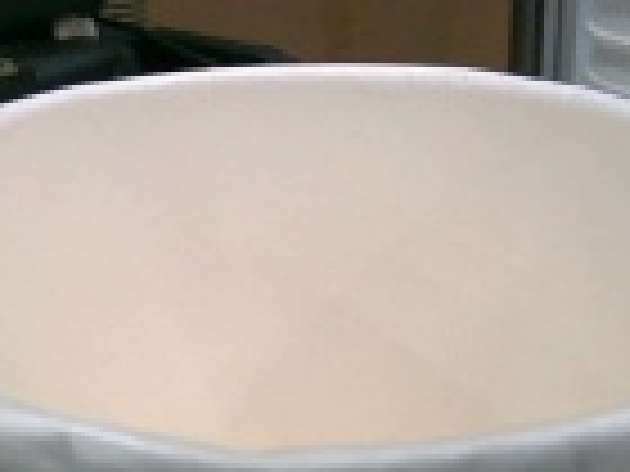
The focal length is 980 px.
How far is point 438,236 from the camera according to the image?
10.2 centimetres

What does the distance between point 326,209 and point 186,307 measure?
0.058 feet

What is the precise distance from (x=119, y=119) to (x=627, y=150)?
0.048m

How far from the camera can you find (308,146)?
102 mm

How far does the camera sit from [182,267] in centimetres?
10.0

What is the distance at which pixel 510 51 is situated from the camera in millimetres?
2097

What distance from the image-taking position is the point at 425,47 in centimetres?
202.4

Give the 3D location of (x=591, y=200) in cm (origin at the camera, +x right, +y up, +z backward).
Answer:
(2.5, 0.3, -9.5)

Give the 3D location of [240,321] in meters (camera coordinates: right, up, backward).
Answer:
(-0.008, -0.009, -0.104)

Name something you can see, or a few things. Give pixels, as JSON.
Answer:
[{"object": "cup", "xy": [321, 460]}]

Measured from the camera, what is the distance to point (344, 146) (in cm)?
10.3

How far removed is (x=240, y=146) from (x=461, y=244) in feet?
0.080

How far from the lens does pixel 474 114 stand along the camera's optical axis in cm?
10.1

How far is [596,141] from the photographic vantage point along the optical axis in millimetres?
96
